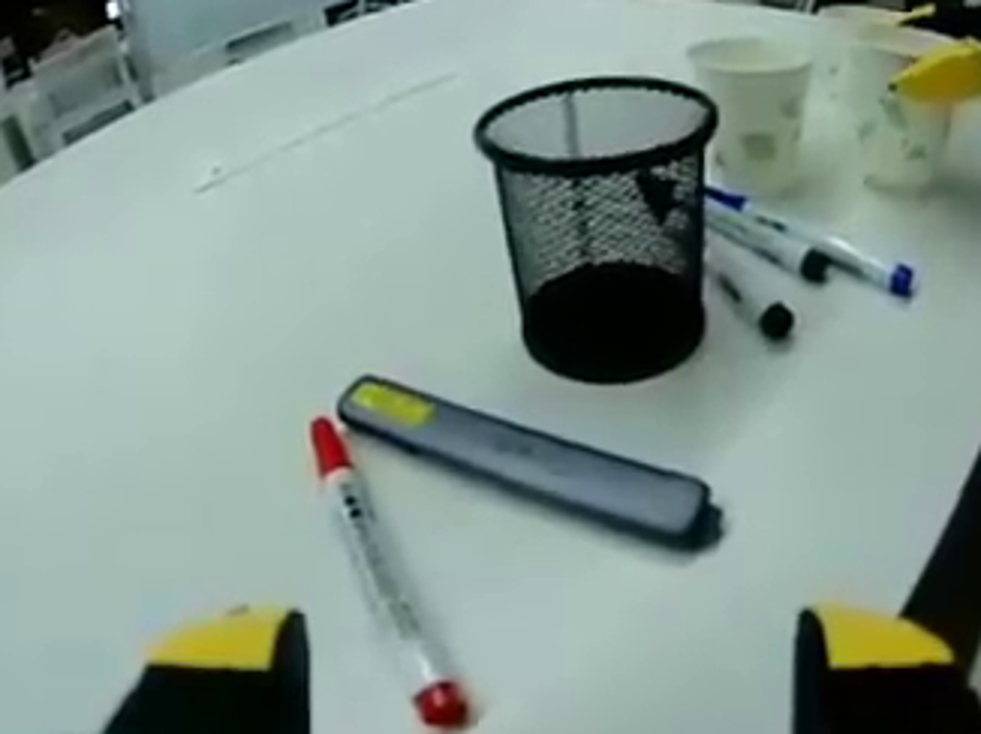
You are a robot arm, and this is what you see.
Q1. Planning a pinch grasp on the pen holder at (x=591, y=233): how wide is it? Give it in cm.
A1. 7.0 centimetres.

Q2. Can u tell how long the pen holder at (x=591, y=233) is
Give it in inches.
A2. 5.0 inches.

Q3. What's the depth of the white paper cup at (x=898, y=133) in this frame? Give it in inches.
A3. 12.4 inches.

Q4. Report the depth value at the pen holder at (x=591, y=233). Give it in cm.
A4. 20.8 centimetres.

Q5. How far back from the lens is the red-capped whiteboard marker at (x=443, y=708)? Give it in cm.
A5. 14.6 centimetres.

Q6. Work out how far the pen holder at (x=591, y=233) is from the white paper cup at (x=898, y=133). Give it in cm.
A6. 23.0 centimetres.

